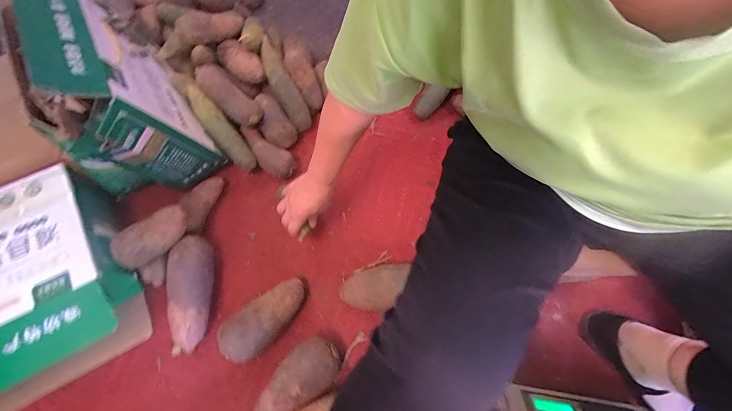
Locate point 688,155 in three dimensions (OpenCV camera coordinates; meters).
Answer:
(0.214, -0.033, 0.217)

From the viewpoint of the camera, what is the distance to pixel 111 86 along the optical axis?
1.687ft

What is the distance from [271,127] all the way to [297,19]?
1.521ft

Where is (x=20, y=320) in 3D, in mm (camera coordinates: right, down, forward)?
(-547, 183, 519)

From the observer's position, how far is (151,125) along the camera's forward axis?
584mm

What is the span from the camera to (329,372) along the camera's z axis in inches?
21.32

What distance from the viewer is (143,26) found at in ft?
2.618

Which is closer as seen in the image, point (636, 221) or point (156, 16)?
point (636, 221)

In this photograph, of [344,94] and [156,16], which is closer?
[344,94]

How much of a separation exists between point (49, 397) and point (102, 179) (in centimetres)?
40.4

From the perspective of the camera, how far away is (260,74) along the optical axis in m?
0.804

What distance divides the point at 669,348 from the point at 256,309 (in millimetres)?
634

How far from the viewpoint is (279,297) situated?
60.1cm

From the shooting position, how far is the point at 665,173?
229 mm

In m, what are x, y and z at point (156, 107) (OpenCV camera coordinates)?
(-0.395, -0.185, 0.618)

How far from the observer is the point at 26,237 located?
0.571 m

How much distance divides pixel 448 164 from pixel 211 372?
21.48 inches

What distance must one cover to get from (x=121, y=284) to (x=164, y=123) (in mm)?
309

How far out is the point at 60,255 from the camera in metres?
0.578

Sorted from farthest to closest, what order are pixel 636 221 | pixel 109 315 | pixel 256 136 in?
pixel 256 136
pixel 109 315
pixel 636 221

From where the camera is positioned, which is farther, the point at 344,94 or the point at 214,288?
the point at 214,288

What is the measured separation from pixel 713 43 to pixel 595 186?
0.128 metres

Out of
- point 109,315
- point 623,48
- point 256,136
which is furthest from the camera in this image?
point 256,136
